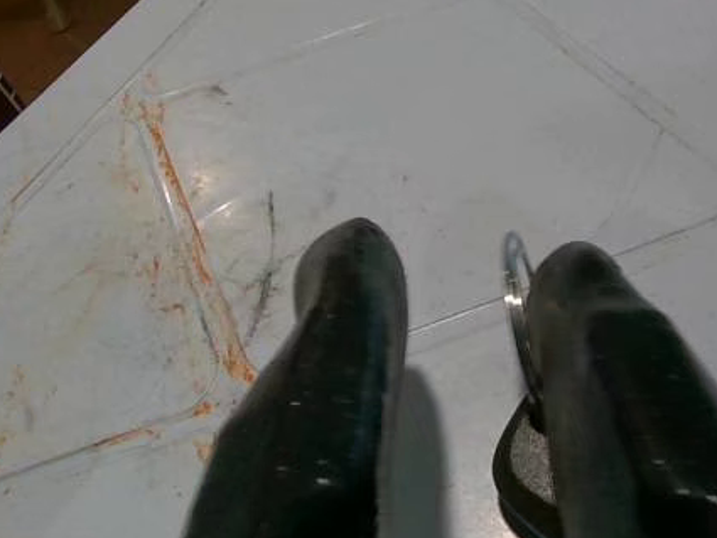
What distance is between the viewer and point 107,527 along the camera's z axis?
117mm

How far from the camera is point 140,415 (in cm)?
12.9

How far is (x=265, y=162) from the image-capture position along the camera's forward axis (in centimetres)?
16.5

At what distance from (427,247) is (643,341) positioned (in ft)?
0.21

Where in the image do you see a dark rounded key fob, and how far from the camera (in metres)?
(532,484), 0.100 metres

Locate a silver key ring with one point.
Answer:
(513, 295)

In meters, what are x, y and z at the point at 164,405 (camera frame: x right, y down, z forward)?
(-0.036, 0.025, 0.129)

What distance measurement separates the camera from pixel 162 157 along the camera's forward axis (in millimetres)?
175

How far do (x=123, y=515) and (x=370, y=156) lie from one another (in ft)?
0.29

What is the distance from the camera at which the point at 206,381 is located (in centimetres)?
13.0

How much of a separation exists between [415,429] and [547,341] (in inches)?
1.08

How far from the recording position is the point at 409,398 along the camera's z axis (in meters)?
0.12

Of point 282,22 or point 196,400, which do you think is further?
point 282,22

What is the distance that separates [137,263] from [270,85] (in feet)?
0.21

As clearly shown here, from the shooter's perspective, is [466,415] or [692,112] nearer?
[466,415]

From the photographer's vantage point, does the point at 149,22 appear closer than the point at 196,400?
No

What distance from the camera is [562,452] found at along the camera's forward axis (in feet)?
0.31

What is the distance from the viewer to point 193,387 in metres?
0.13

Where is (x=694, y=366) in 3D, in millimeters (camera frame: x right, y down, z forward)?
(38, 11, 75)
